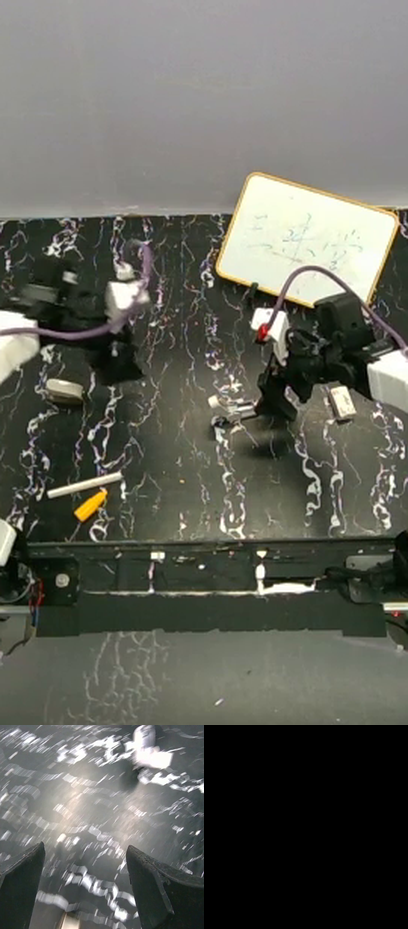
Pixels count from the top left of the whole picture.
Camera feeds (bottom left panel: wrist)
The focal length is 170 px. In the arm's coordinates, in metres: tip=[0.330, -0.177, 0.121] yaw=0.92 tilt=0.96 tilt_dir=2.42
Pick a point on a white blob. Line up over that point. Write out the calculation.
White blob: at (147, 750)
Going straight down, the gripper lands at: (79, 846)
Error right in the picture: about 0.110 m
Error up in the picture: about 0.154 m
Picture right, in the arm's axes = (cos(yaw), sin(yaw)) = (cos(0.92), sin(0.92)) = (0.606, 0.796)
Picture up, in the arm's axes = (-sin(yaw), cos(yaw)) = (-0.796, 0.606)
Move = error right * picture right + error up * picture up = 0.110 * (0.606, 0.796) + 0.154 * (-0.796, 0.606) = (-0.056, 0.181) m
Target = tip + move = (0.330, -0.177) + (-0.056, 0.181) = (0.274, 0.004) m
Distance to move = sqrt((-0.056)^2 + 0.181^2) = 0.189 m
Lined up before the move (within 0.02 m)? 0.189 >= 0.02, so no
